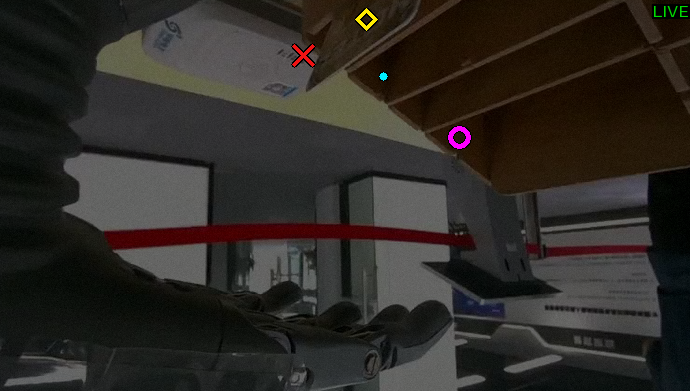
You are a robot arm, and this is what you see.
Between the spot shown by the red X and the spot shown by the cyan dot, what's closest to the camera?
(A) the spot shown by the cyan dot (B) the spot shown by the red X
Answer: (A)
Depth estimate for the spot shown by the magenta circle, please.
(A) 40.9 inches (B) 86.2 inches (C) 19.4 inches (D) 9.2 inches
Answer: (D)
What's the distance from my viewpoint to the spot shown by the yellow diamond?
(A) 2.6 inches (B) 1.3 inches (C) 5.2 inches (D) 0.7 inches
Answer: (C)
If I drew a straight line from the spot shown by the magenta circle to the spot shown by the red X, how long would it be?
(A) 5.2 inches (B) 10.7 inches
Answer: (A)
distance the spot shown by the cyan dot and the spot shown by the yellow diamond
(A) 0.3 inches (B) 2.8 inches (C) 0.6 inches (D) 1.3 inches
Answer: (B)
